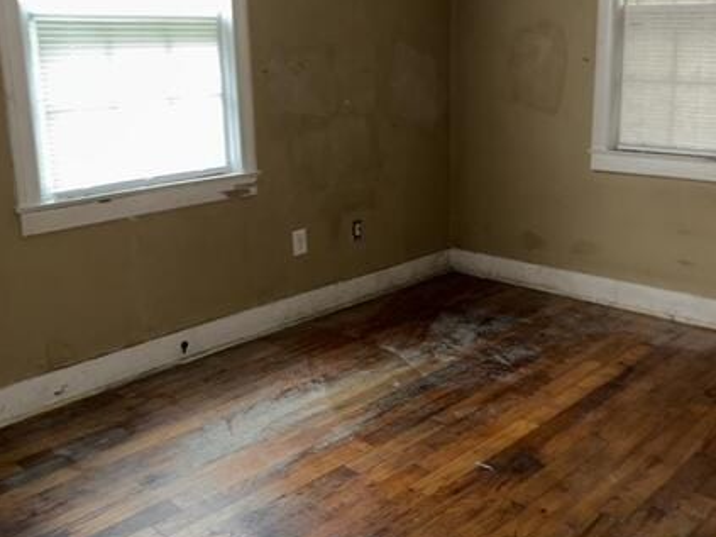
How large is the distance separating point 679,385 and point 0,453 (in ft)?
8.38

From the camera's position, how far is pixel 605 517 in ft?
7.79

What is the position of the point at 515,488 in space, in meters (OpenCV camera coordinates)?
(0.49, 0.69, 2.54)

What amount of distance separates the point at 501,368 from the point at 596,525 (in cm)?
115

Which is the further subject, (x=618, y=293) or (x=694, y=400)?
(x=618, y=293)

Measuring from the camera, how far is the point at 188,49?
3382 millimetres

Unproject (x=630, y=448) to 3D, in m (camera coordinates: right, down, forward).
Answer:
(0.93, 0.61, 2.76)

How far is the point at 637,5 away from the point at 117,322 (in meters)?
2.78

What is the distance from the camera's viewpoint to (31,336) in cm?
310

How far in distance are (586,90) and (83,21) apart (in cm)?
240

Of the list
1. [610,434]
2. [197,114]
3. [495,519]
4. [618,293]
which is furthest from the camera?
[618,293]

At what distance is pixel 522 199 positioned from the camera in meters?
4.44

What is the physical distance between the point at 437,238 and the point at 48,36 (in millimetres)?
2504

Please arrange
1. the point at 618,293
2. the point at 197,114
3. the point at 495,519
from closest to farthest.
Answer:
the point at 495,519
the point at 197,114
the point at 618,293

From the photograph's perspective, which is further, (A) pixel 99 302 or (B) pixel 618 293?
(B) pixel 618 293

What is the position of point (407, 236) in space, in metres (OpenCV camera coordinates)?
(0.28, -0.18, 4.56)

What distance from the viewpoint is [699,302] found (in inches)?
151

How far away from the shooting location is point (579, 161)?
4.15 metres

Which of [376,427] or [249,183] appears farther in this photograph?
[249,183]

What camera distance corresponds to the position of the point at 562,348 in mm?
3635

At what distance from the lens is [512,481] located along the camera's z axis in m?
2.58

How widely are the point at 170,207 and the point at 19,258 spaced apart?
64 cm

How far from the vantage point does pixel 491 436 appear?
2.87 metres
